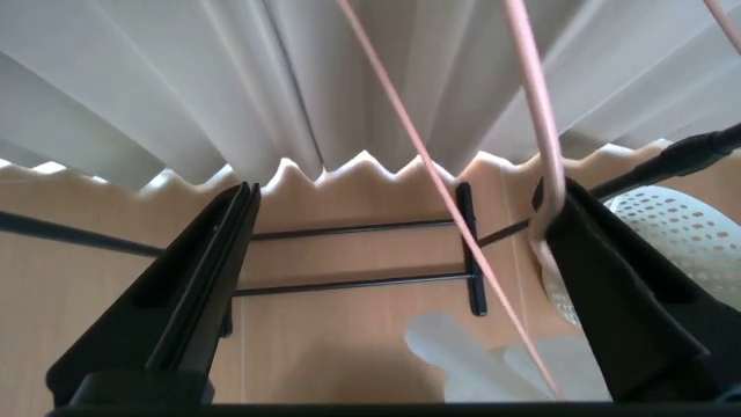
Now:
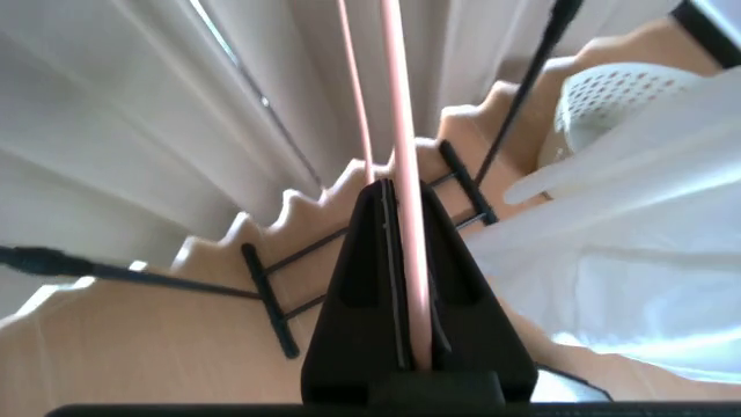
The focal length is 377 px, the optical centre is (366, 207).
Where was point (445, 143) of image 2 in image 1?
[465, 185]
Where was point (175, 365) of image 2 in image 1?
[101, 291]
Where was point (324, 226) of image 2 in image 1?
[309, 215]
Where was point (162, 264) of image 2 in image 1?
[130, 187]
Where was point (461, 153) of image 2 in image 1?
[477, 204]
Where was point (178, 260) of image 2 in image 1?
[150, 187]
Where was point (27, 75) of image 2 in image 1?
out of view
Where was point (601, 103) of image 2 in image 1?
[642, 219]
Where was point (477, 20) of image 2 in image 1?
[561, 87]
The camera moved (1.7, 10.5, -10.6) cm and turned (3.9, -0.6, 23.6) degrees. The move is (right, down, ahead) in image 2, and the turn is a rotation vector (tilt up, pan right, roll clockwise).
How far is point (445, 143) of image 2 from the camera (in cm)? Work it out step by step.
In image 1: (465, 185)
Lens distortion: small
Without the rotation = (465, 185) rotated by (-3.9, 0.6, -23.6) degrees = (457, 171)
Disparity in y = 171 - 143 = 28 px
Pixels from centre = 171 - 207 = -36 px
Depth = (focal length * move down - pixels from centre * move ahead) / disparity = (377 * 10.5 - (-36) * (-10.6)) / 28 = (3958.5 - 381.6) / 28 = 3576.9 / 28 = 127.7 cm
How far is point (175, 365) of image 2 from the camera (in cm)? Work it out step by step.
In image 1: (101, 291)
Lens distortion: small
Without the rotation = (101, 291) rotated by (-3.9, 0.6, -23.6) degrees = (162, 418)
Disparity in y = 418 - 365 = 53 px
Pixels from centre = 418 - 207 = 211 px
Depth = (focal length * move down - pixels from centre * move ahead) / disparity = (377 * 10.5 - 211 * (-10.6)) / 53 = (3958.5 - (-2236.6)) / 53 = 6195.1 / 53 = 116.9 cm
